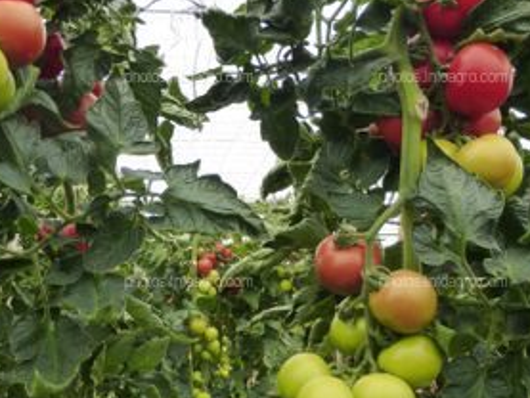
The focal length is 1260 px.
Is the red tomato seen at column 479, row 81 small enough across to fit a 0.2ft opening?
=> Nope.
the depth at the tomato cluster seen at column 462, row 83?
=> 4.0ft.
